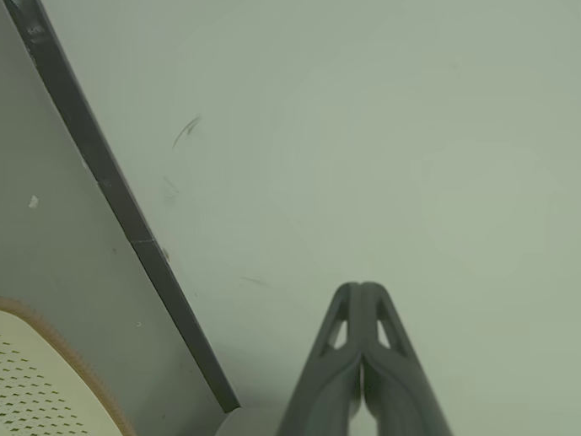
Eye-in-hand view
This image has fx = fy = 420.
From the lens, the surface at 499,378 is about 0.644m away.
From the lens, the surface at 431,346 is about 0.653m away.
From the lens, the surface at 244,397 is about 0.855m away.
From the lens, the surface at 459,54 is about 0.440m away.
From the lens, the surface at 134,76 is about 0.569m away.
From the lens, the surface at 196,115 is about 0.571m away.
